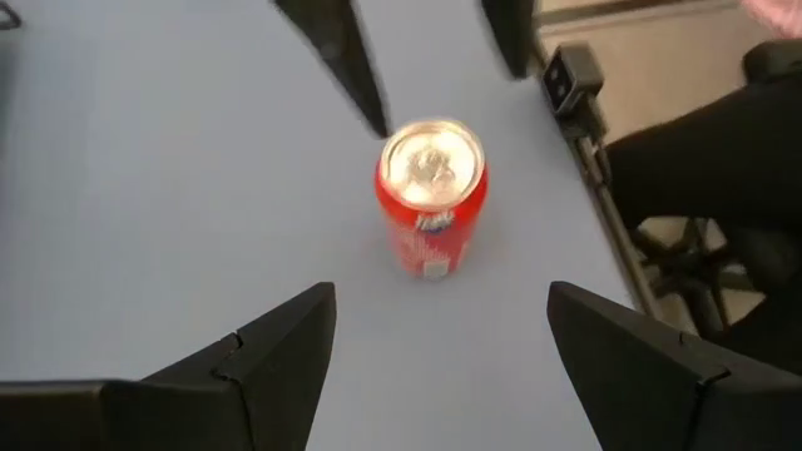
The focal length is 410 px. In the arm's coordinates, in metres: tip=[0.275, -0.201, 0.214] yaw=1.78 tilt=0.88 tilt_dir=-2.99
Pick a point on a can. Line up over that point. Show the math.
Can: at (430, 194)
Going straight down, the gripper lands at: (402, 401)
Gap right in the image: about 0.006 m
Gap up in the image: about 0.077 m
Image right, in the arm's axes = (cos(yaw), sin(yaw)) = (cos(1.78), sin(1.78)) = (-0.208, 0.978)
Image up, in the arm's axes = (-sin(yaw), cos(yaw)) = (-0.978, -0.208)
Move = gap right * image right + gap up * image up = 0.006 * (-0.208, 0.978) + 0.077 * (-0.978, -0.208) = (-0.077, -0.010) m
New position = tip + move = (0.275, -0.201) + (-0.077, -0.010) = (0.198, -0.211) m
Length of the move = sqrt((-0.077)^2 + (-0.010)^2) = 0.078 m
Already lined up (within 0.02 m)? 0.078 >= 0.02, so no
